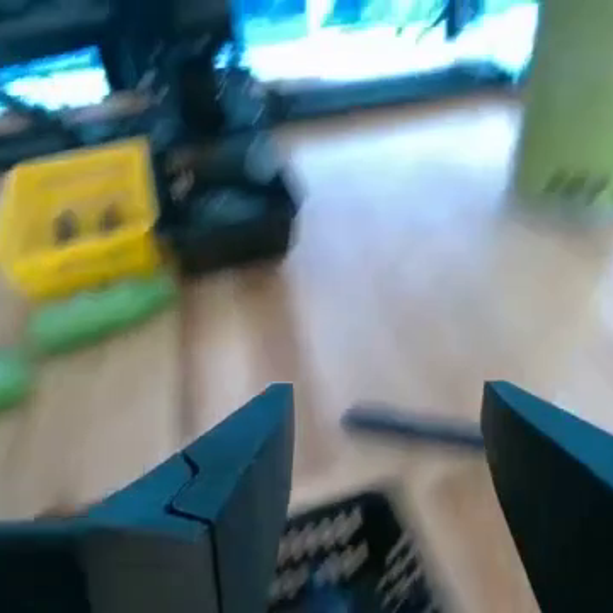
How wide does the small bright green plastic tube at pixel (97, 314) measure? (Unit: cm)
3.2 centimetres
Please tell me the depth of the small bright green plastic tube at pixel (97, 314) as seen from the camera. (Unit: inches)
14.9 inches
